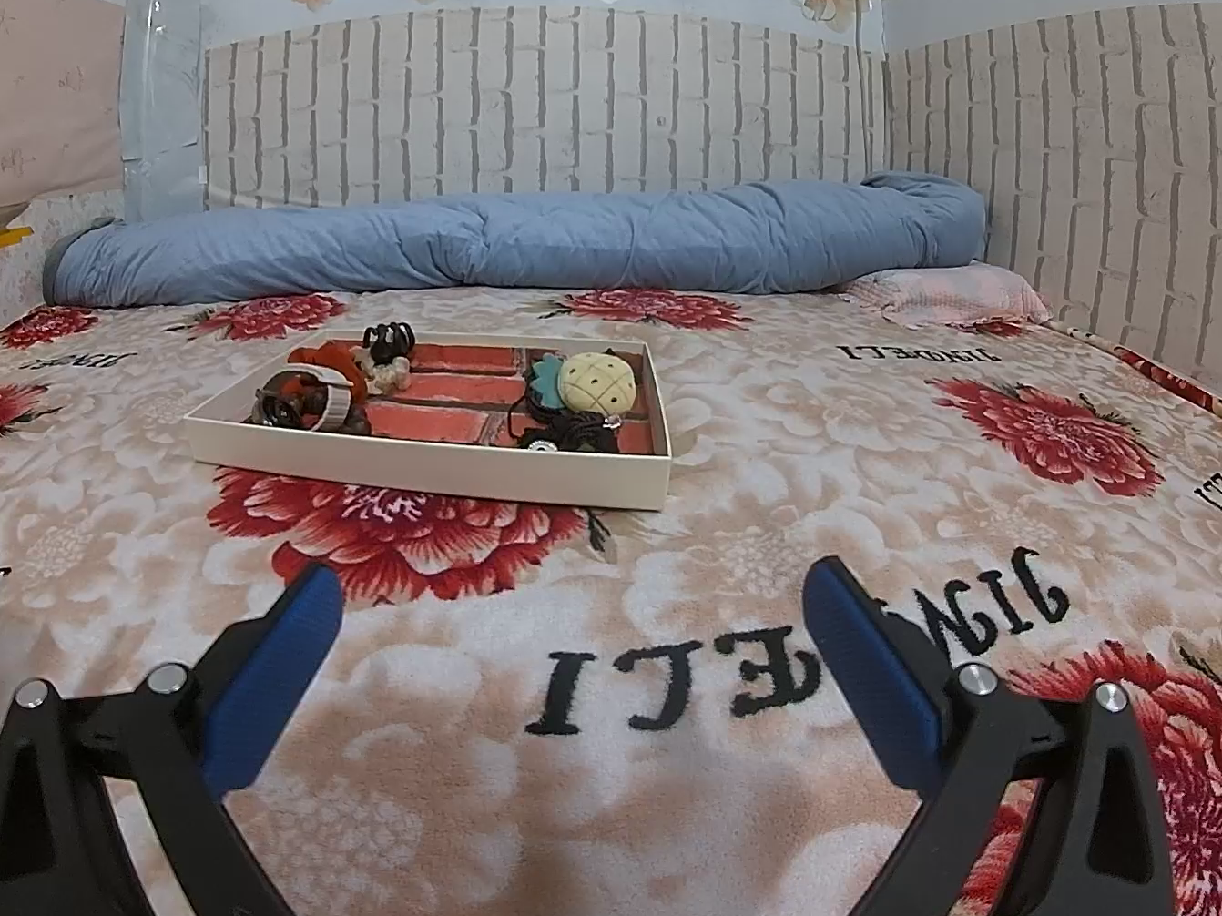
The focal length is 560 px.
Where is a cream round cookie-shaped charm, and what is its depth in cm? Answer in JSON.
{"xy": [601, 384], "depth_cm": 39.5}
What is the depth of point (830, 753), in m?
0.153
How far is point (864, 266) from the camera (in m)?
0.890
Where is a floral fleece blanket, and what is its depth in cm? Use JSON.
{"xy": [692, 808], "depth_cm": 14.0}
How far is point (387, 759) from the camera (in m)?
0.154
